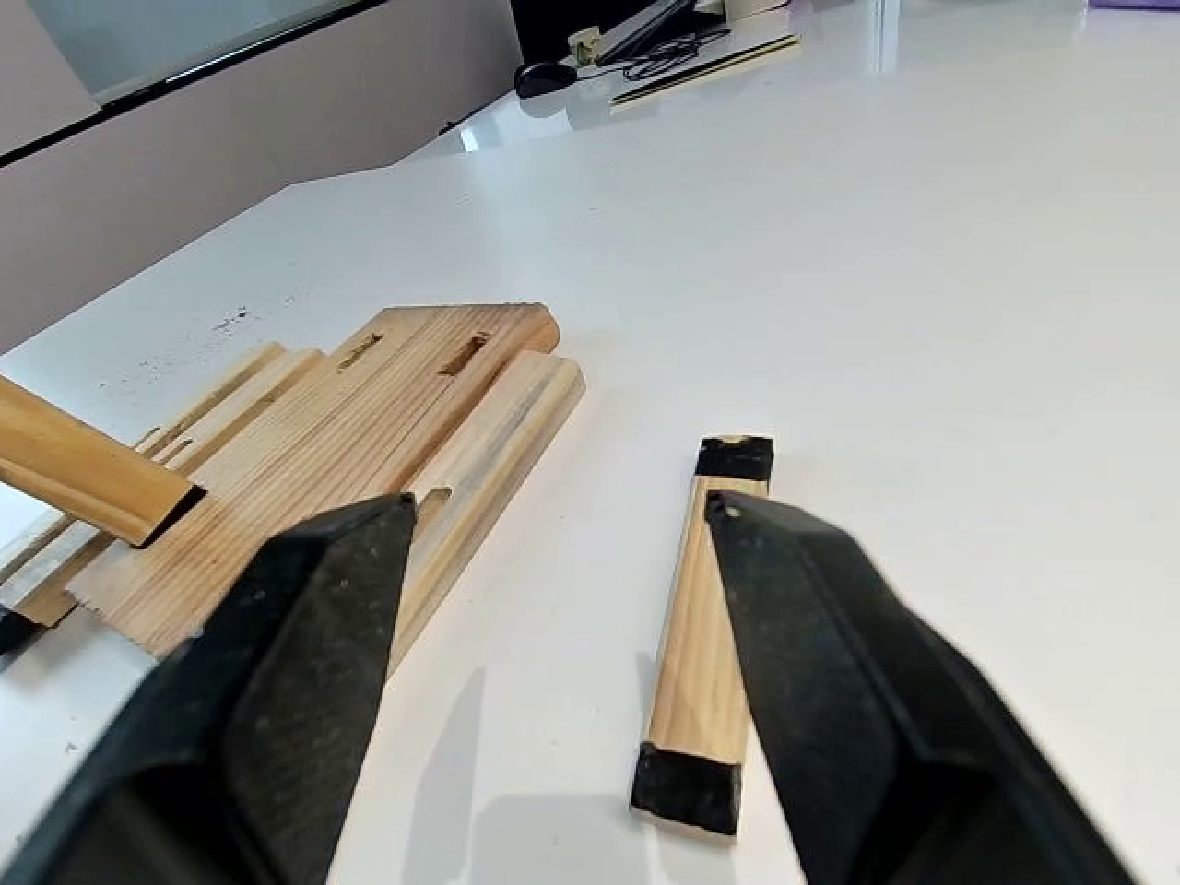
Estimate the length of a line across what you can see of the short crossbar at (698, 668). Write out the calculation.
Real span ≈ 11.7 cm
Edge pixels: (683, 827), (722, 437)
Apparent span = √((722 - 683)² + (827 - 437)²) = 392 px
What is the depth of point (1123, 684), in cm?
12.5
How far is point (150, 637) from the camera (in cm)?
20.0
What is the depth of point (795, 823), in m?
0.073
